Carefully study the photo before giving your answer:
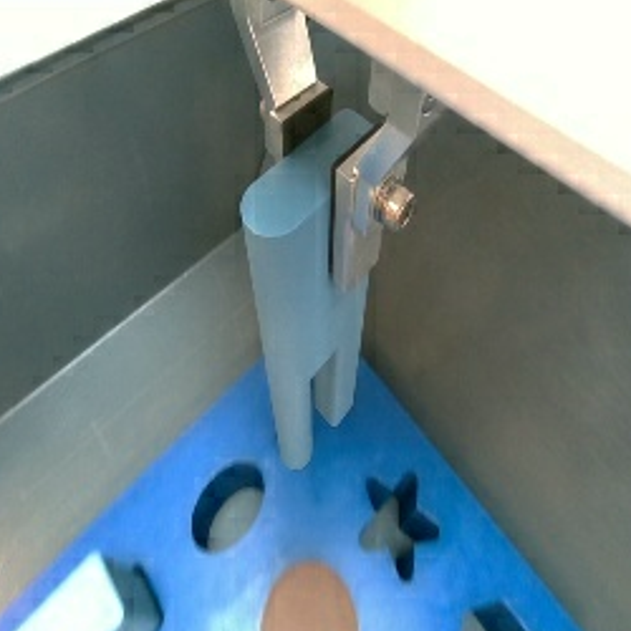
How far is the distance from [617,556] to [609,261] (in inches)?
5.02

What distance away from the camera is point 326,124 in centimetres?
14.2

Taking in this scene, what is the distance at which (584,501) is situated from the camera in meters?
0.236

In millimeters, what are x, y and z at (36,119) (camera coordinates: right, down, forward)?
(-172, -91, 238)

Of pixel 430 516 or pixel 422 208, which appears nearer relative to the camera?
pixel 430 516

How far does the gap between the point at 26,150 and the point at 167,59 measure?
0.101 metres

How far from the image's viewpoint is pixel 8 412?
0.293m

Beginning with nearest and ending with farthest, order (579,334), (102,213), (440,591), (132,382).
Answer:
(440,591)
(579,334)
(102,213)
(132,382)

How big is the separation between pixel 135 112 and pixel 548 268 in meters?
0.284

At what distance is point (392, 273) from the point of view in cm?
29.7

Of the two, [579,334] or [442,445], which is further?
[442,445]

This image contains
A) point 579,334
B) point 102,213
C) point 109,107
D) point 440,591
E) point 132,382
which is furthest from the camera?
point 132,382

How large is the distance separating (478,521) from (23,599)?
9.85 inches

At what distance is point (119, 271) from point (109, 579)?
19.6 cm

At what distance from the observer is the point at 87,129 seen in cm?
25.8

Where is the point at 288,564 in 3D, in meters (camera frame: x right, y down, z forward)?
(-0.015, 0.103, 0.216)

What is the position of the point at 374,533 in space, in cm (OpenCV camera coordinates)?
(3.4, 9.5, 22.8)

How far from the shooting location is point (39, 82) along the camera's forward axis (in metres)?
0.231

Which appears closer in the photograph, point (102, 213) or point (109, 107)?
point (109, 107)

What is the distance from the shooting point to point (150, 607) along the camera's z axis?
0.196 m

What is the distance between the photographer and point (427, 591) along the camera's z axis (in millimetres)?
213

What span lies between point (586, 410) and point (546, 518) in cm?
5.8

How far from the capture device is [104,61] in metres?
0.249
